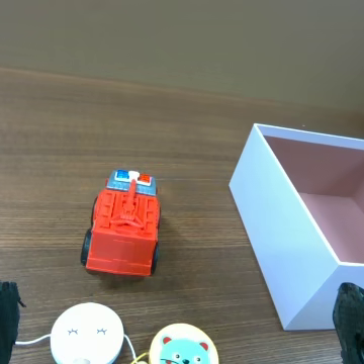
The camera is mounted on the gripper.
Prompt: How wide must the gripper open to fit around the red truck at pixel [124, 224]?
Response: That'd be about 4.9 cm.

Prompt: Tell me the distance between the camera and the red truck at pixel [124, 224].
Response: It's roughly 23.5 cm from the lens.

Prompt: Tell me how long the red truck at pixel [124, 224] is, end to end.
Response: About 8.4 cm, I think.

